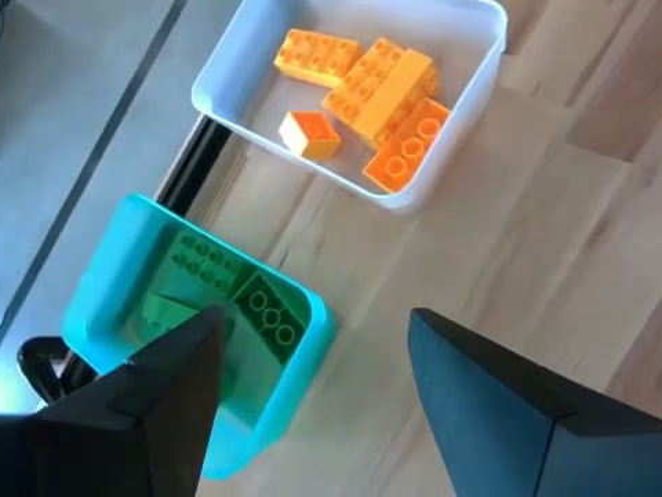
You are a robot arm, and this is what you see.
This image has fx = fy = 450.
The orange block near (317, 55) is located 285 millimetres from the end effector's fingertips.
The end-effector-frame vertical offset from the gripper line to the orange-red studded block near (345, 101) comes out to 48 millimetres up.
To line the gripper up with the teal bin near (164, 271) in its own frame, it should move 115 millimetres left and 94 millimetres down.
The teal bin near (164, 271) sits 304 millimetres from the gripper's fingertips.
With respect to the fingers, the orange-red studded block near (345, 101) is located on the right.
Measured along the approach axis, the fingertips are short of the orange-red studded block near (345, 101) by 244 millimetres.
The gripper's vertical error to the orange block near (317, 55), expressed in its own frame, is 80 millimetres up.
